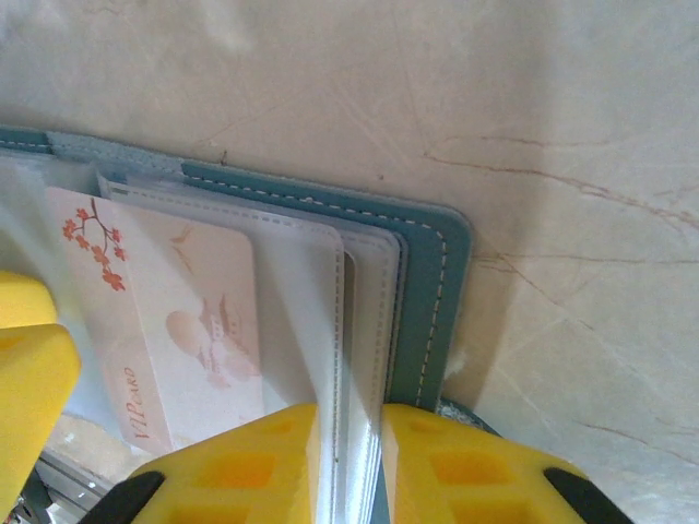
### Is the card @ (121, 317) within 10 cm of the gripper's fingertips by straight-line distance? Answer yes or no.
Yes

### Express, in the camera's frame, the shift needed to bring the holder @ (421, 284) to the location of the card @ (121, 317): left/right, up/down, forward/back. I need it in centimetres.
left 6.8, down 0.9, forward 3.0

